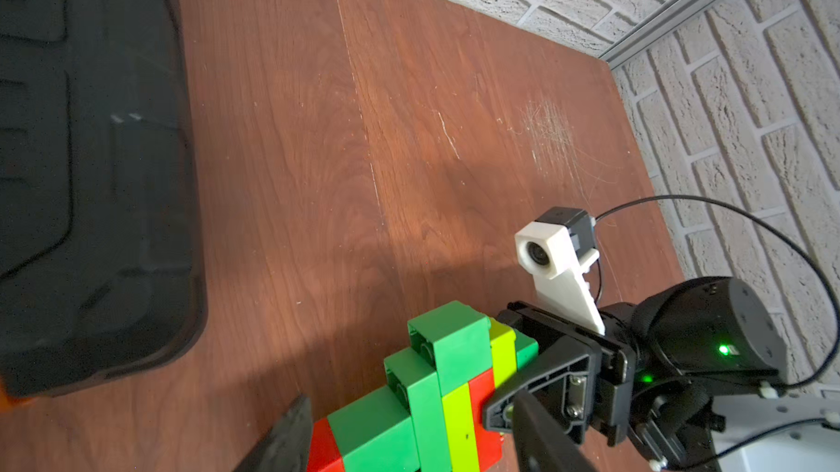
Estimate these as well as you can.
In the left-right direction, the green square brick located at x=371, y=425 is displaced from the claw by 0.9in left.
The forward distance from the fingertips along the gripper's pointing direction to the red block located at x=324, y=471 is 0.7in.
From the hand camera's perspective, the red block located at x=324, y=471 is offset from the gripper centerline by 2.8in down.
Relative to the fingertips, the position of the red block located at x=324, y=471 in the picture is lower.
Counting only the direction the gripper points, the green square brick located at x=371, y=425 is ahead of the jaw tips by 1.5in.
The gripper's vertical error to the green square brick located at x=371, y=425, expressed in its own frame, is 2.8in down.
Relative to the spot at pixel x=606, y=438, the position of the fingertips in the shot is higher.
